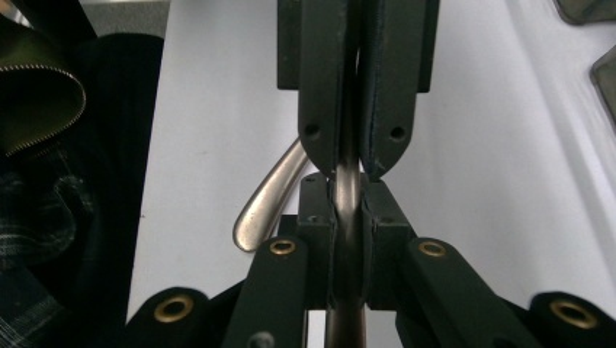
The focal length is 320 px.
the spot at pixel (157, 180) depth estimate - 0.173 m
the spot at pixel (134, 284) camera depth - 0.153 m
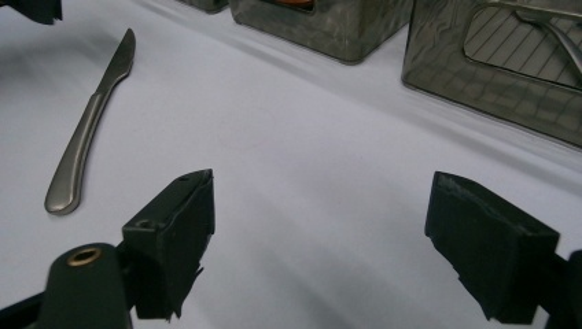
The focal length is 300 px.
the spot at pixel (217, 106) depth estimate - 0.214 m
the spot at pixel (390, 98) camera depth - 0.192 m
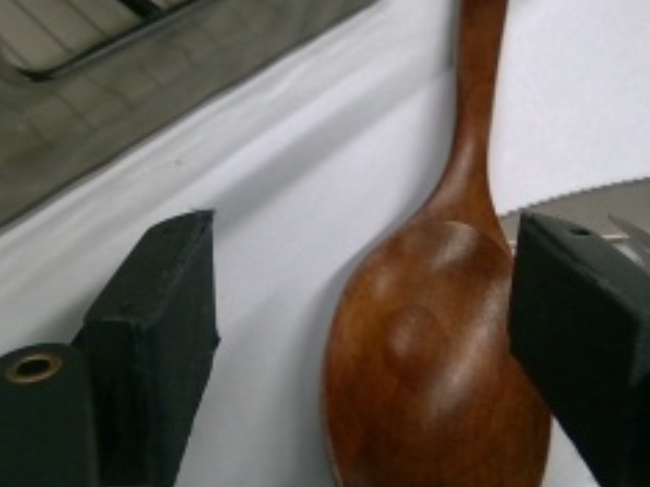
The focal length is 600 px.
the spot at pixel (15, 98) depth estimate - 0.102 m
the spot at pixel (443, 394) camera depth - 0.093 m
